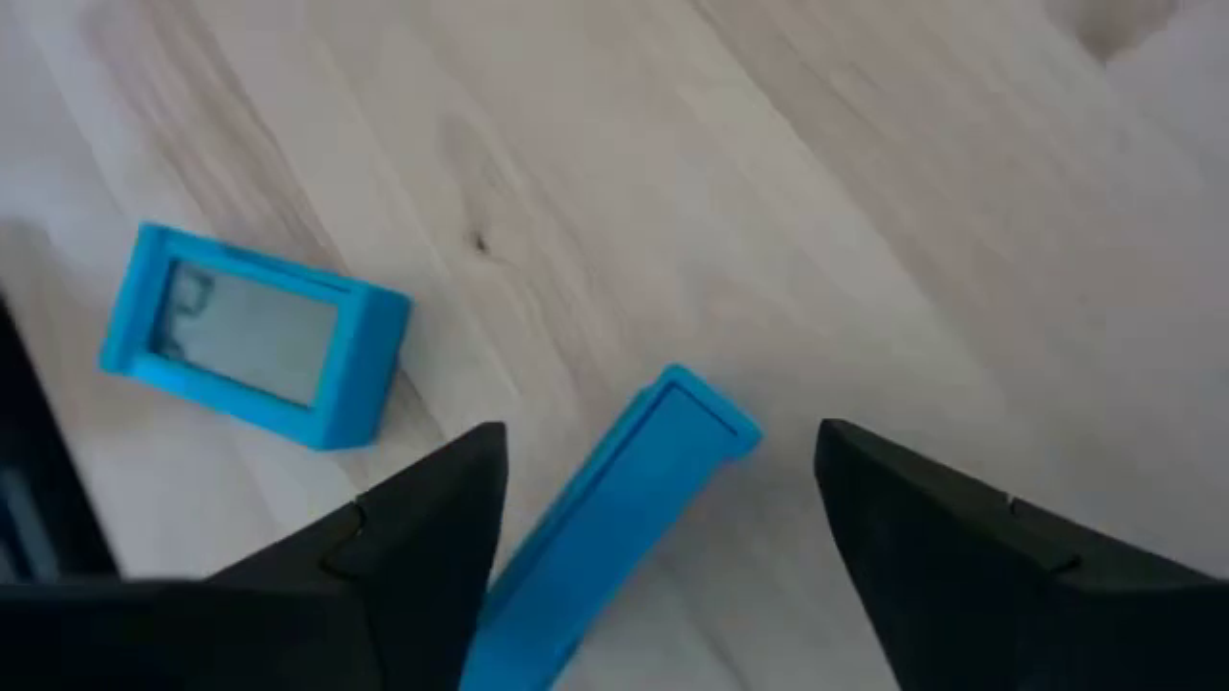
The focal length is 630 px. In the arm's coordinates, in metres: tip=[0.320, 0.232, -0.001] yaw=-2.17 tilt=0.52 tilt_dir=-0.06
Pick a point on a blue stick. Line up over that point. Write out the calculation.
Blue stick: pixel (615, 509)
Spot straight below the gripper: (671, 450)
Gap right in the picture ~ -0.004 m
Gap up in the picture ~ -0.006 m
Picture right, in the arm's axes = (cos(yaw), sin(yaw)) = (cos(-2.17), sin(-2.17)) = (-0.564, -0.826)
Picture up, in the arm's axes = (-sin(yaw), cos(yaw)) = (0.826, -0.564)
Move = gap right * picture right + gap up * picture up = -0.004 * (-0.564, -0.826) + (-0.006) * (0.826, -0.564) = (-0.003, 0.007) m
Target = tip + move = (0.320, 0.232) + (-0.003, 0.007) = (0.317, 0.239) m
Length of the move = sqrt((-0.003)**2 + 0.007**2) = 0.008 m
Already lined up (within 0.02 m)? 0.008 < 0.02, so yes
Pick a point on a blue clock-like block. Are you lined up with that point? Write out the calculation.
Blue clock-like block: pixel (252, 346)
Spot straight below the gripper: (671, 450)
Gap right in the picture ~ -0.092 m
Gap up in the picture ~ 0.019 m
Picture right, in the arm's axes = (cos(yaw), sin(yaw)) = (cos(-2.17), sin(-2.17)) = (-0.564, -0.826)
Picture up, in the arm's axes = (-sin(yaw), cos(yaw)) = (0.826, -0.564)
Move = gap right * picture right + gap up * picture up = -0.092 * (-0.564, -0.826) + 0.019 * (0.826, -0.564) = (0.068, 0.065) m
Target = tip + move = (0.320, 0.232) + (0.068, 0.065) = (0.388, 0.297) m
Length of the move = sqrt(0.068**2 + 0.065**2) = 0.094 m
Lined up (within 0.02 m)? 0.094 >= 0.02, so no
